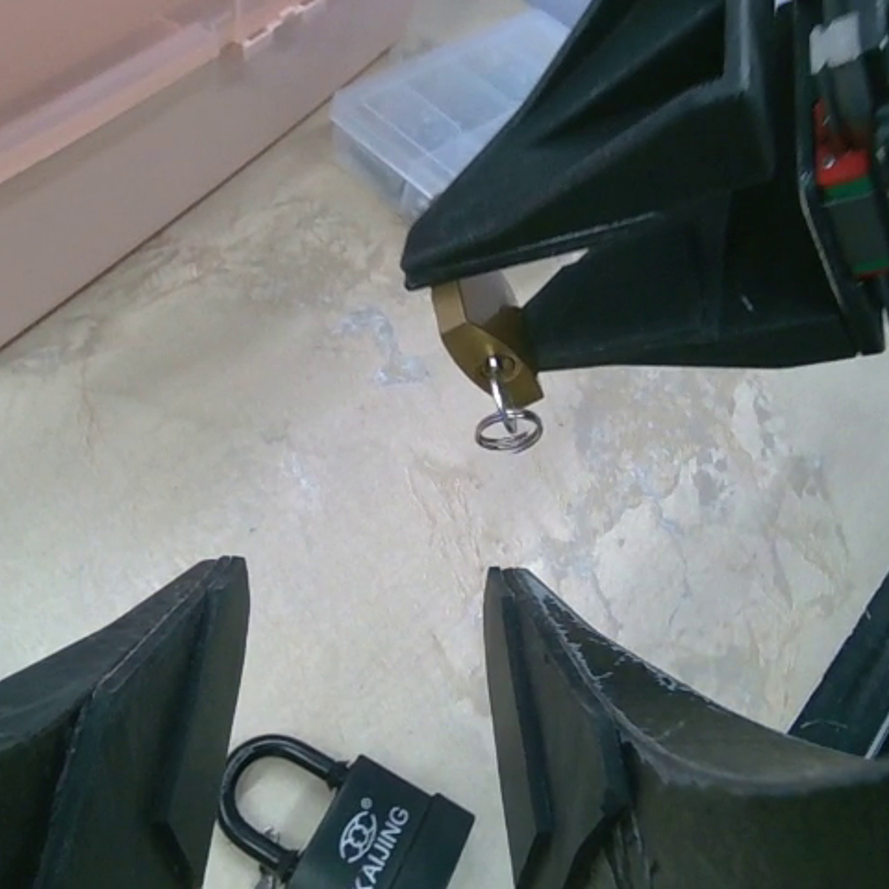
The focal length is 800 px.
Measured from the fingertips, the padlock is 162 millimetres away.
